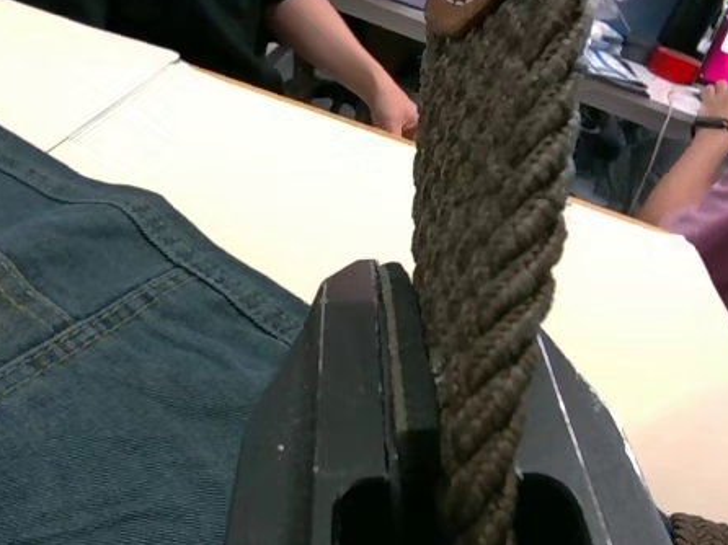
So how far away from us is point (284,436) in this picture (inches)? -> It's roughly 2.5 in from the lens.
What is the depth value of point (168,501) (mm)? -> That's 203 mm.
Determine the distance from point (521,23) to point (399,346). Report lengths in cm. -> Somewhere around 3.5 cm.
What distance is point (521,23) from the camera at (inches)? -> Close to 2.5 in.
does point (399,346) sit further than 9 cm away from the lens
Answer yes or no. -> no
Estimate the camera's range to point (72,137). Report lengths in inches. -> That's 14.6 in.
